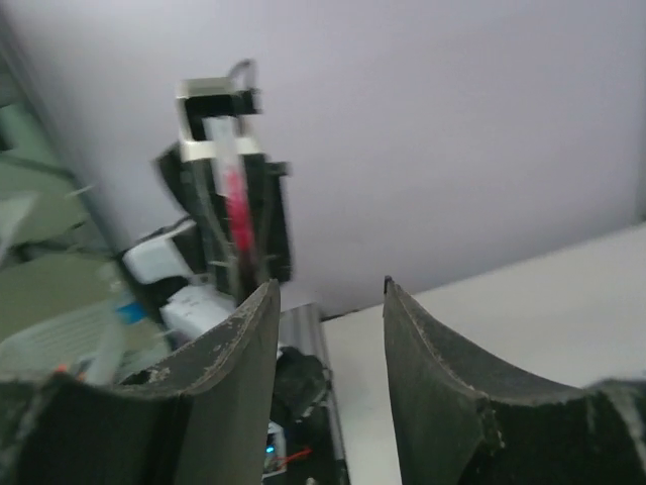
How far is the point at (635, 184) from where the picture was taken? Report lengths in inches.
About 33.9 in from the camera.
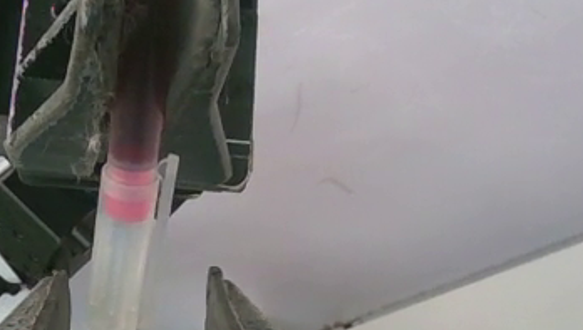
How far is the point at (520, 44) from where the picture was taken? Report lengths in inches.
About 28.0 in from the camera.
